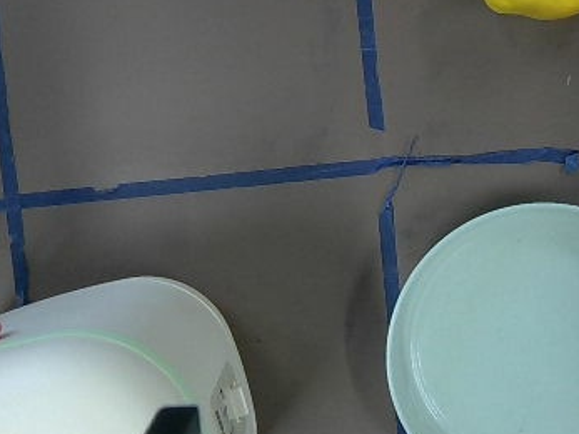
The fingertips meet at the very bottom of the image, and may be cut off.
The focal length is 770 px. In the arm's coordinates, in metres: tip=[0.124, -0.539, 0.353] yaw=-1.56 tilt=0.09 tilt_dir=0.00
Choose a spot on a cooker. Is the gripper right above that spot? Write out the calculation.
Cooker: at (39, 408)
Where the gripper would land: (394, 223)
Offset right in the picture ≈ -0.161 m
Offset up in the picture ≈ -0.057 m
Picture right, in the arm's axes = (cos(yaw), sin(yaw)) = (cos(-1.56), sin(-1.56)) = (0.011, -1.000)
Picture up, in the arm's axes = (-sin(yaw), cos(yaw)) = (1.000, 0.011)
Move = offset right × picture right + offset up × picture up = -0.161 × (0.011, -1.000) + (-0.057) × (1.000, 0.011) = (-0.059, 0.160) m
New position = tip + move = (0.124, -0.539) + (-0.059, 0.160) = (0.065, -0.379) m
Length of the move = √((-0.059)² + 0.160²) = 0.171 m
Lined up (within 0.02 m)? 0.171 ≥ 0.02, so no
